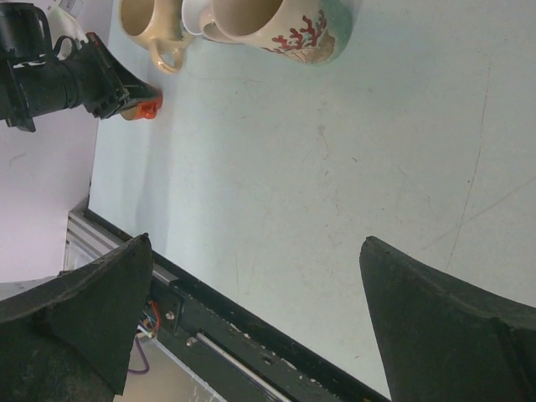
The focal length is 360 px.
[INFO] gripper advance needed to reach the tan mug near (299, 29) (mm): 248
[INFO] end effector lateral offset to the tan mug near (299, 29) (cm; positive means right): +3.9
